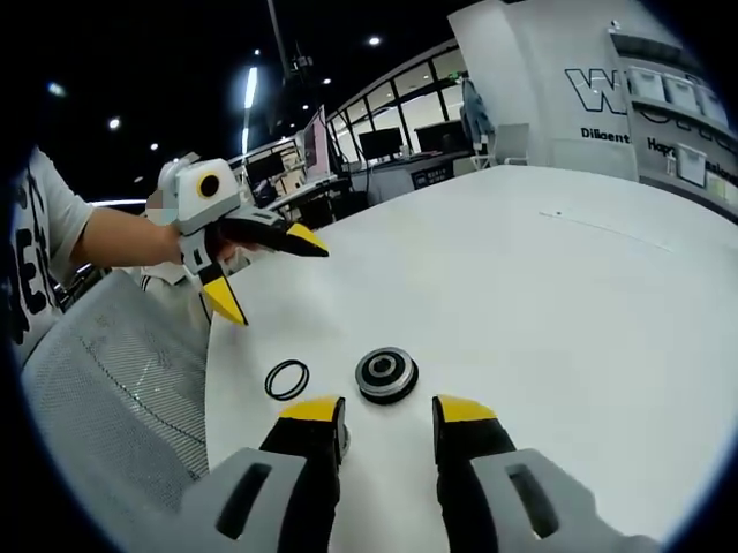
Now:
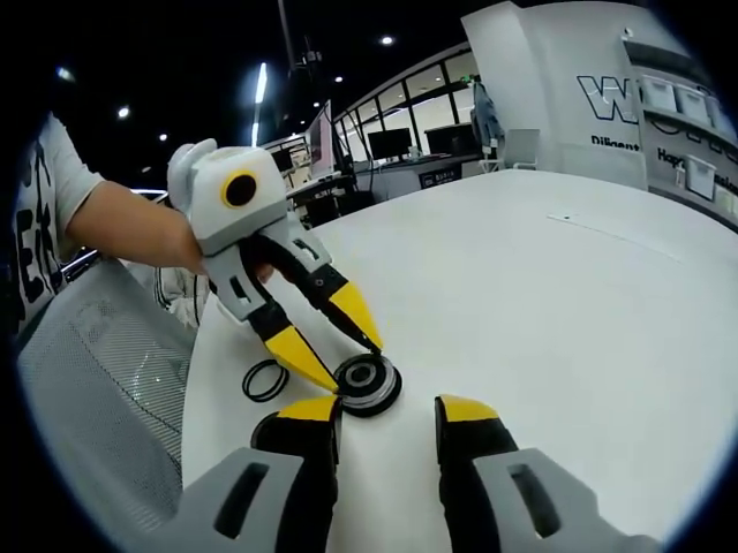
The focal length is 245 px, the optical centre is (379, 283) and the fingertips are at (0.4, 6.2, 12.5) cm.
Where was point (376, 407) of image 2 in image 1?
[394, 395]
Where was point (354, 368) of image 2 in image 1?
[376, 360]
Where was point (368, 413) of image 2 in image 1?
[386, 401]
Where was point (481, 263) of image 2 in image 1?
[479, 260]
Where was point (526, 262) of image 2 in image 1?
[522, 258]
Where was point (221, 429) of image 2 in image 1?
[247, 427]
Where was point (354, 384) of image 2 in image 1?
[376, 374]
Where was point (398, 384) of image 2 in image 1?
[415, 375]
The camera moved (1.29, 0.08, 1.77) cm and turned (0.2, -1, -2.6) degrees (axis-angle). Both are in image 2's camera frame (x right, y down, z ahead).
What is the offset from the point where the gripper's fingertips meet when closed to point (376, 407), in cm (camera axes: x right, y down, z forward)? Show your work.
Match in image 1: (394, 395)
Lens distortion: too large to triangulate
Estimated depth: about 13.0 cm
Right of the camera: about -0.2 cm
Down from the camera: about 7.3 cm
From the fingertips = (right, down, depth) - fingertips = (-0.2, 7.3, 13.0) - (0.4, 6.2, 12.5) = (-0.6, 1.1, 0.5) cm
If I closed now, would that point be between the fingertips? maybe
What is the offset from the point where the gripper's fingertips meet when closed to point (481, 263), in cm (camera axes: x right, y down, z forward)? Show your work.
Match in image 1: (479, 260)
Lens distortion: small
With the camera's turn undone = (479, 260) rotated by (-0.2, 1, 2.6) degrees = (485, 265)
Shift in x = 485 - 481 = 4 px, too small to triangulate
Estimated depth: about 26.5 cm
Right of the camera: about 11.7 cm
Down from the camera: about -2.3 cm
From the fingertips = (right, down, depth) - fingertips = (11.7, -2.3, 26.5) - (0.4, 6.2, 12.5) = (11.3, -8.5, 14.0) cm
If I closed now, would that point be between the fingertips? no
